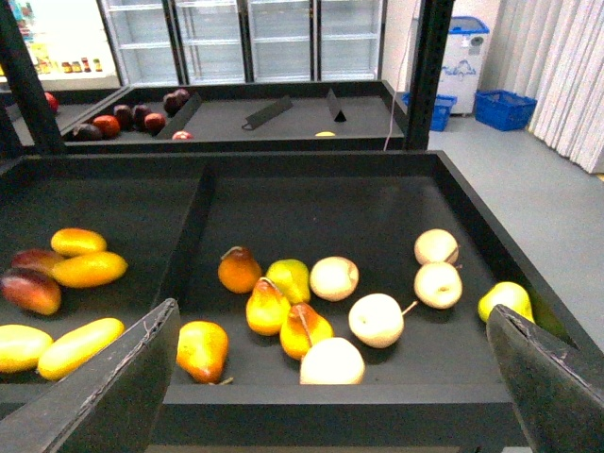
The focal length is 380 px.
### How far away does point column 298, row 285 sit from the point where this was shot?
Somewhere near 64.1 cm.

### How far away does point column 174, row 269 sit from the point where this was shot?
Somewhere near 68.6 cm.

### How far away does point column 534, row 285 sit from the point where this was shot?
Somewhere near 58.5 cm.

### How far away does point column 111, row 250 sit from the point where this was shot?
Somewhere near 79.4 cm.

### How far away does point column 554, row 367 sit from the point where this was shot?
Somewhere near 7.7 cm.

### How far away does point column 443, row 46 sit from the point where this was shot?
Somewhere near 94.6 cm.

